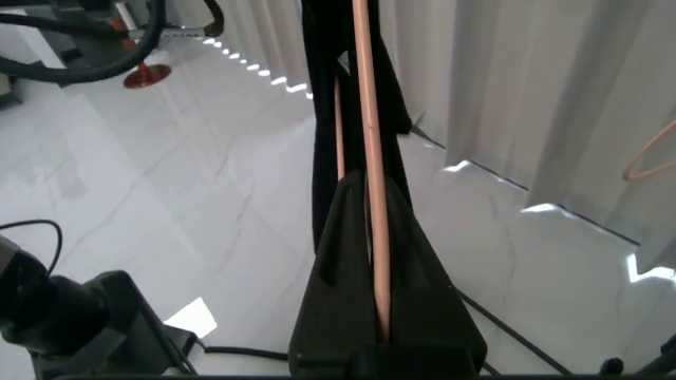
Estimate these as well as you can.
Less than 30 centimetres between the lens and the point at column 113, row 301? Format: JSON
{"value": false}
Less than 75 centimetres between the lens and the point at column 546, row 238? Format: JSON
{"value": false}
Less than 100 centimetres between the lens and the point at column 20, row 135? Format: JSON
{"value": false}
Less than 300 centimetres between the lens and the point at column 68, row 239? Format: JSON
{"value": true}
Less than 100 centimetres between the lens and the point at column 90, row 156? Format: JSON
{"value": false}
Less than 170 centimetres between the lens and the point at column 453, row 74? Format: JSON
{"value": true}
